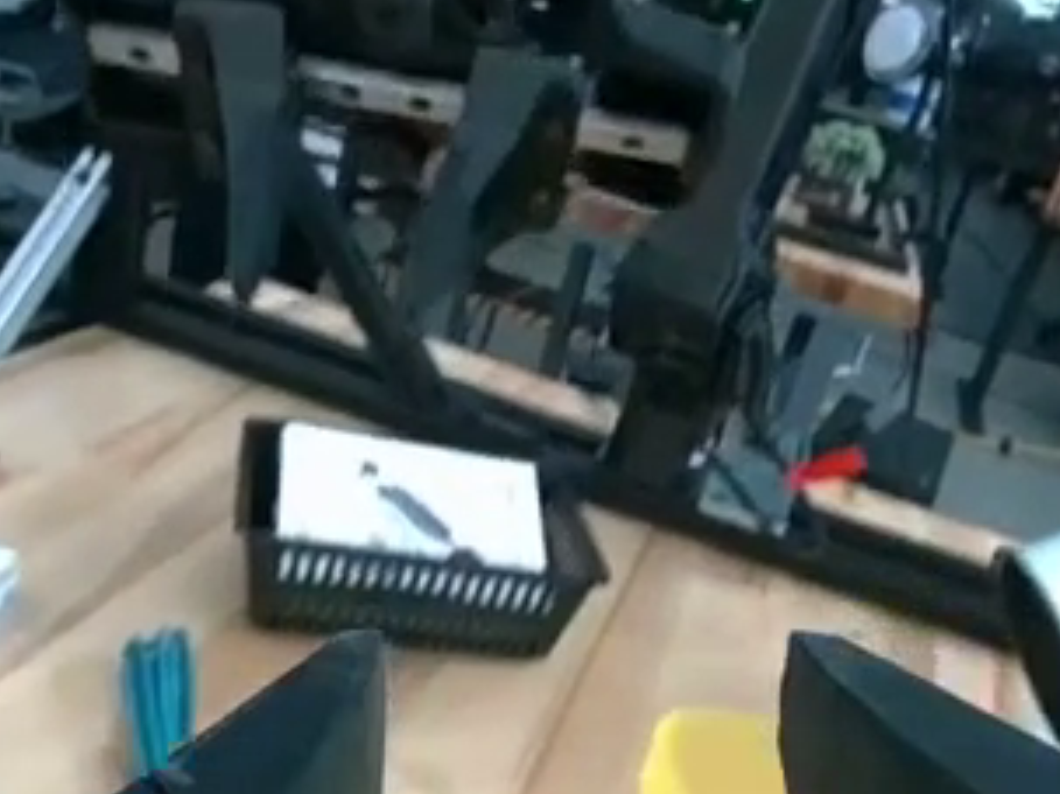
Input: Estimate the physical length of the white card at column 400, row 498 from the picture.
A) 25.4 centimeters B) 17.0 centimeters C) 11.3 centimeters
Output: C) 11.3 centimeters
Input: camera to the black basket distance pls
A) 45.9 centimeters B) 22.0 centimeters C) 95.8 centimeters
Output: A) 45.9 centimeters
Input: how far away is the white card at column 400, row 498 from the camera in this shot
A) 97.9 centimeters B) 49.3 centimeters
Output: B) 49.3 centimeters
